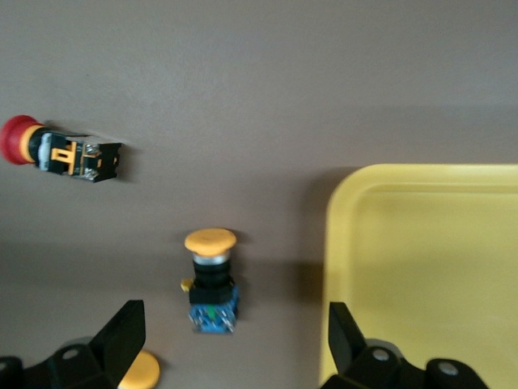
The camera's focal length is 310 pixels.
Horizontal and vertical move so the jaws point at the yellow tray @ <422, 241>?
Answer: Right by 0.140 metres, up by 0.014 metres
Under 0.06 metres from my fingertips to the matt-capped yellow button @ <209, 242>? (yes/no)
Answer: No
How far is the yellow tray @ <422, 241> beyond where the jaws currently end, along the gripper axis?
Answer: 0.085 metres
